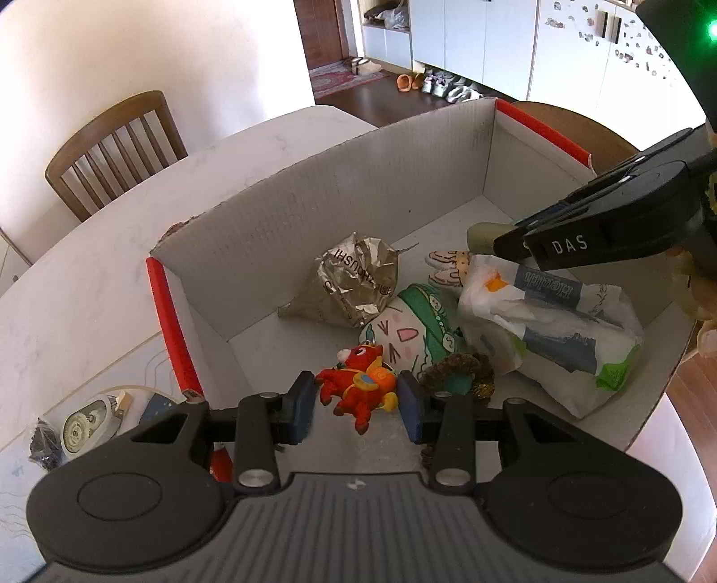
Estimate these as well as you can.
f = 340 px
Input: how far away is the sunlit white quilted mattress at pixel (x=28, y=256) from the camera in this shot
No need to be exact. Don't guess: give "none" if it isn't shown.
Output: none
Input: Do you see a cardboard box anywhere? Answer yes or no.
Output: yes
Input: Where in the image can you see the red plush toy? Don't guess: give "none" if it isn't shown.
Output: (x=356, y=388)
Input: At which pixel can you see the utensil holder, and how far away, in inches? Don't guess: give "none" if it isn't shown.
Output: none
Input: Is the point at (x=498, y=35) nearer to the camera than the point at (x=304, y=56), or the other way round?
Output: the point at (x=304, y=56)
